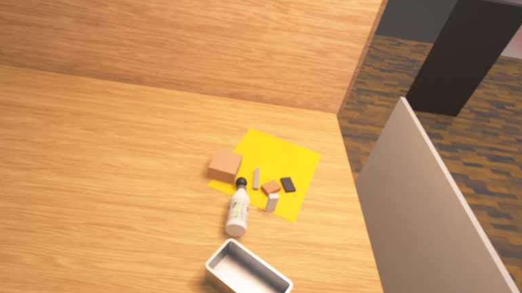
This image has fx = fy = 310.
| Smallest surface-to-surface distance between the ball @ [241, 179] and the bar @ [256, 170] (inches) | 0.9 |
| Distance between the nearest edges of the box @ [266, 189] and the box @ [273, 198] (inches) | 1.6 |
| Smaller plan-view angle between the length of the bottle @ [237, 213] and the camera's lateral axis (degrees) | 86 |
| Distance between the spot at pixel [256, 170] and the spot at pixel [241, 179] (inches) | 3.8 |
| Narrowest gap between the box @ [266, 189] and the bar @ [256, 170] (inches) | 0.3 |
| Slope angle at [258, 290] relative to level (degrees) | 0 |
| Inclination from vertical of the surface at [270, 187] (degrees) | 89 |
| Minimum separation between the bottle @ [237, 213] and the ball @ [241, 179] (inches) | 0.4 |
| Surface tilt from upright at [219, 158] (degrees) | 90 |
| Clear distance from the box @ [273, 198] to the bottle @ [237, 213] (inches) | 2.1 |
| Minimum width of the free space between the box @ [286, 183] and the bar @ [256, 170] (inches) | 2.9 |
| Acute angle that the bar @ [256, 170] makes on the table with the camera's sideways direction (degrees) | 87 |
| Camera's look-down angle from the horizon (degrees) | 40 |
